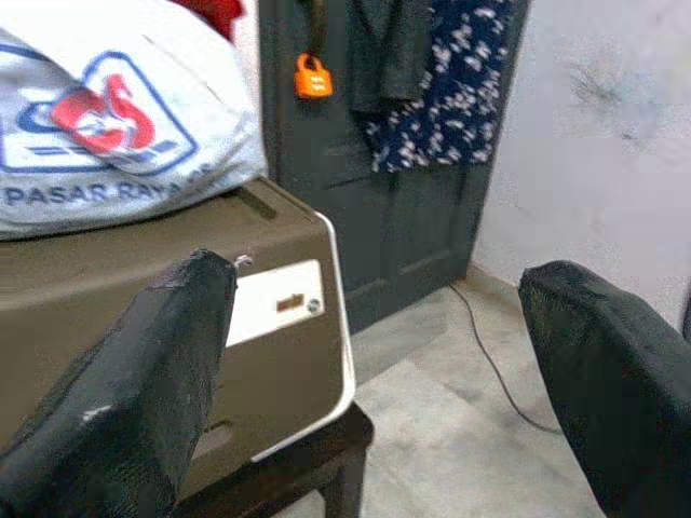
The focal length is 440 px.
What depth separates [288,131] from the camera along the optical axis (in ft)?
2.965

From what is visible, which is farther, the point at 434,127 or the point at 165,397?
the point at 434,127

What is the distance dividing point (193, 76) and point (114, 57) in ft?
0.237

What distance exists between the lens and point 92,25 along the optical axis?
36.3cm

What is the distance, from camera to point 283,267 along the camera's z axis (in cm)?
38.2

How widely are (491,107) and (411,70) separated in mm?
335

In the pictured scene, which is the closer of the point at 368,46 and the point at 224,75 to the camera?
the point at 224,75

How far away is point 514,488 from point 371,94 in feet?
2.956

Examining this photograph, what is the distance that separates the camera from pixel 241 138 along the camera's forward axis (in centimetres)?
45.7

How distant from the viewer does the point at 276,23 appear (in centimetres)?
79.9

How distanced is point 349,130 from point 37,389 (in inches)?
32.67

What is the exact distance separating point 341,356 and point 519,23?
1.187m

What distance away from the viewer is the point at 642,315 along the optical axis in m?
0.070

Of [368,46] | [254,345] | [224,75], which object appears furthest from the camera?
[368,46]

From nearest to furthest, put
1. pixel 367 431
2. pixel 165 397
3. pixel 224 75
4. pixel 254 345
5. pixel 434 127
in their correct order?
pixel 165 397 → pixel 254 345 → pixel 224 75 → pixel 367 431 → pixel 434 127

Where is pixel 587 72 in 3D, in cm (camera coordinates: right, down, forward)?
(63.9, -48.3, 114.7)

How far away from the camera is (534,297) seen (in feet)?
0.307

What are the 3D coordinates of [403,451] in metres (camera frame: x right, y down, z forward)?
(0.131, 0.448, 0.994)

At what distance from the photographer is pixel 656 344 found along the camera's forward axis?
0.211 ft

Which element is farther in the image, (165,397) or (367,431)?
(367,431)

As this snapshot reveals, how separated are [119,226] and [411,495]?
0.809m

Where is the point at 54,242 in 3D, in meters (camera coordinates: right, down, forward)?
(-0.252, -0.011, 0.376)

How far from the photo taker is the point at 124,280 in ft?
1.019
